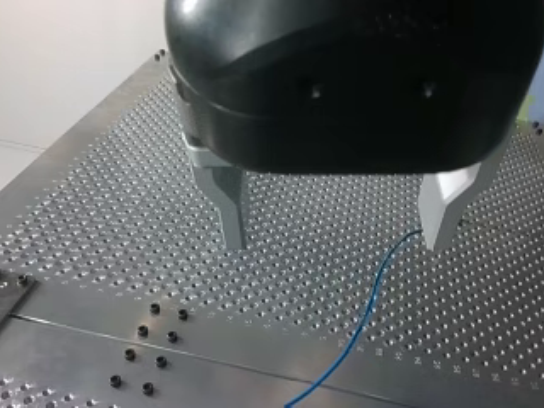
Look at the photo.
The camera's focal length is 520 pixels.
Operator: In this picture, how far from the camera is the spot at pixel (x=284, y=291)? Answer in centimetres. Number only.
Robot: 58.1
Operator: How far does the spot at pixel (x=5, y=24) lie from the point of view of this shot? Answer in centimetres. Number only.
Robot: 168.6
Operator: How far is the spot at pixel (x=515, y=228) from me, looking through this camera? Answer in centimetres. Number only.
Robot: 72.5
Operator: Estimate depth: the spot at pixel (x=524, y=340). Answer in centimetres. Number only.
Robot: 55.6
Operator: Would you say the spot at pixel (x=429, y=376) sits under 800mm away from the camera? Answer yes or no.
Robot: Yes
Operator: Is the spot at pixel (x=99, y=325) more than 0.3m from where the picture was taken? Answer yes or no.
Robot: Yes
